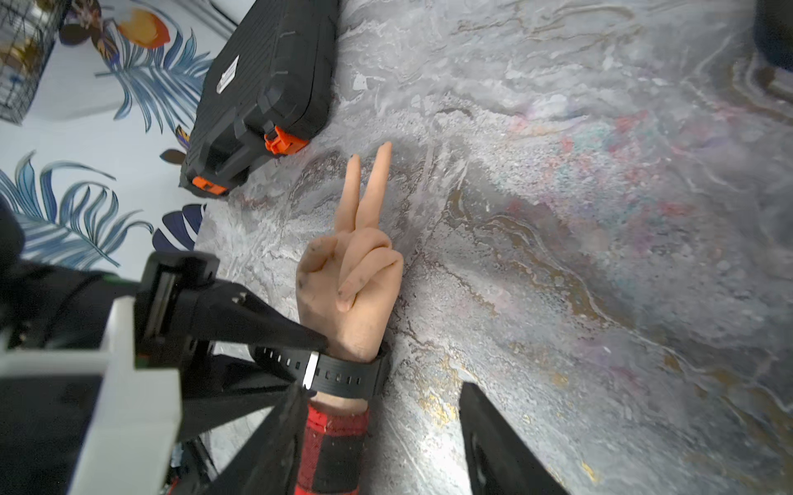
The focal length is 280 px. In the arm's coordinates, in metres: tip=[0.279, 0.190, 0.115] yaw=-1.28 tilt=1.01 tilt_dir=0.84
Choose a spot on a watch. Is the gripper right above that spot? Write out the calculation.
Watch: pixel (343, 372)
Going straight down, the gripper lands at: (494, 378)
Gap right in the picture ≈ -0.081 m
Gap up in the picture ≈ 0.001 m
Picture right, in the arm's axes = (cos(yaw), sin(yaw)) = (cos(-1.28), sin(-1.28)) = (0.287, -0.958)
Picture up, in the arm's axes = (-sin(yaw), cos(yaw)) = (0.958, 0.287)
Move = gap right × picture right + gap up × picture up = -0.081 × (0.287, -0.958) + 0.001 × (0.958, 0.287) = (-0.022, 0.078) m
New position = tip + move = (0.279, 0.190) + (-0.022, 0.078) = (0.257, 0.268) m
Distance to move = √((-0.022)² + 0.078²) = 0.081 m
Lined up (within 0.02 m)? 0.081 ≥ 0.02, so no
